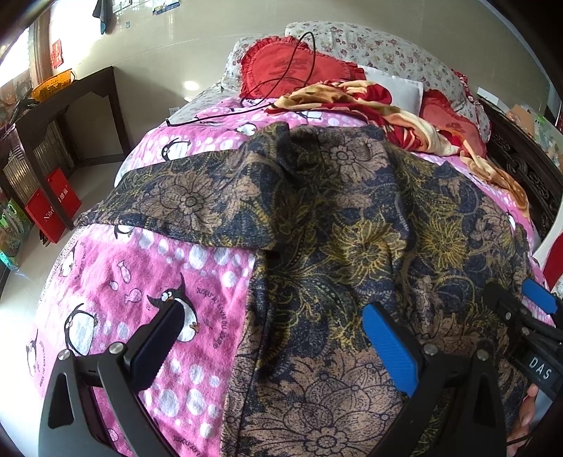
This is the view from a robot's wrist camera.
270mm — is point (395, 96) closer than that to the camera? (Y/N)

N.

Depth estimate for point (290, 293), please. A rough figure will do.

186mm.

Depth-wise, point (442, 264) or point (265, 355): which comes first?

Point (265, 355).

Let me know whether point (225, 417) is farther from the camera than 200mm. (Y/N)

N.

